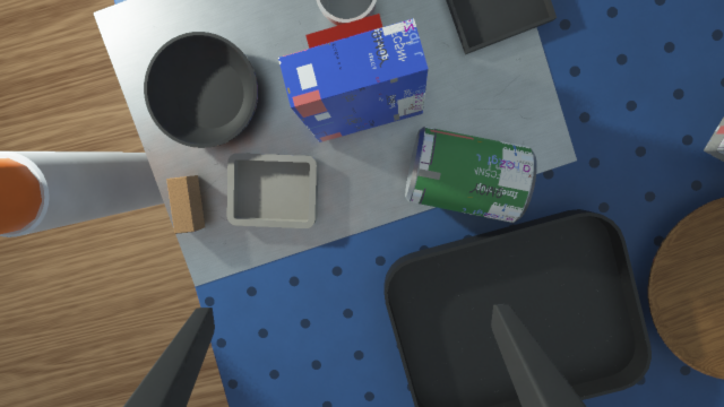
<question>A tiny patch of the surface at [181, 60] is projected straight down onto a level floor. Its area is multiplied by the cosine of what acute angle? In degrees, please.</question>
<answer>41°.</answer>
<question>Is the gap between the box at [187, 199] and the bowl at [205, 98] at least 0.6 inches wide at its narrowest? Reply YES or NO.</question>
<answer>YES.</answer>
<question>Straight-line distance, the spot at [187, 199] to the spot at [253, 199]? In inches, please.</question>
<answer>2.6 inches.</answer>
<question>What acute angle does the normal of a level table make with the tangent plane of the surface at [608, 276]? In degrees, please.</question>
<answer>90°.</answer>
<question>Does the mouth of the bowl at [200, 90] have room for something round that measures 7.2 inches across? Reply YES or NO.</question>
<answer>NO.</answer>
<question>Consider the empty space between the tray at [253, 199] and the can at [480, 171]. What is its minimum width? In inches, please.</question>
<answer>3.6 inches.</answer>
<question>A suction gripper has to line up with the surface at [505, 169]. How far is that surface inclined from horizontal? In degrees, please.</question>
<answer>18°.</answer>
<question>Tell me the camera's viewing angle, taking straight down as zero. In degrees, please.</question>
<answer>6°.</answer>
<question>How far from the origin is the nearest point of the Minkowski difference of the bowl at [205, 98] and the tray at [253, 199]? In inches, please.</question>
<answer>0.5 inches.</answer>
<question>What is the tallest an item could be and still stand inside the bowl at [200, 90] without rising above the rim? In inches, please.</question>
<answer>1.1 inches.</answer>
